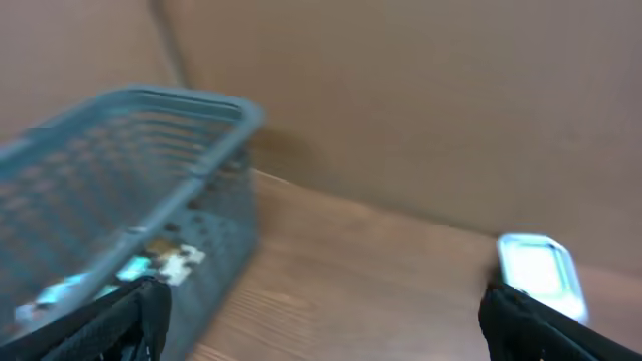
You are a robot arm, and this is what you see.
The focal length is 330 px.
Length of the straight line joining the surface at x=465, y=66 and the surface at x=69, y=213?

632 mm

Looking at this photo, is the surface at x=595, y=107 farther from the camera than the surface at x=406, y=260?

no

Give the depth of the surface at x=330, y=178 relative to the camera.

It's roughly 740 mm from the lens.

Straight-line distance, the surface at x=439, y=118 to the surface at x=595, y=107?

Around 200 mm.

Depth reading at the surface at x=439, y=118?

It's about 534 mm away.

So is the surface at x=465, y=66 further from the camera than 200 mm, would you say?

yes

